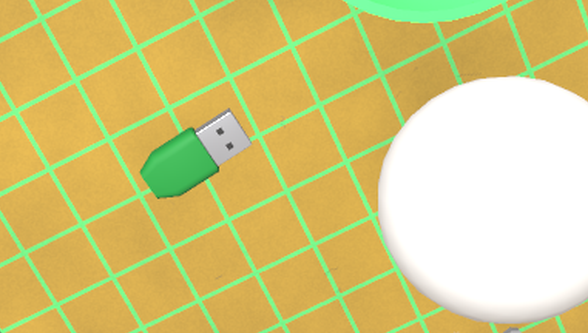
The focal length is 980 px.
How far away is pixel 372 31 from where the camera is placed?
0.947 ft

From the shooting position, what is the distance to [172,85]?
11.15 inches

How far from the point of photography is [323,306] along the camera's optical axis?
31.3 cm

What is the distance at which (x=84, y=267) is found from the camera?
0.296m

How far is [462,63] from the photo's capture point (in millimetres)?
296

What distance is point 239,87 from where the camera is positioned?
28.7 centimetres

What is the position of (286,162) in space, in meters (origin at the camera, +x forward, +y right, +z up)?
(0.296, -0.002, 0.001)

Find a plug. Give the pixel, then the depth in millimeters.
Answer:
(193, 156), 282 millimeters

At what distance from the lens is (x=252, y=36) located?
0.283 meters

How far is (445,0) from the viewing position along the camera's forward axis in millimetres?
269

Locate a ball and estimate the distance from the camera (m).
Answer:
(508, 199), 0.242 m
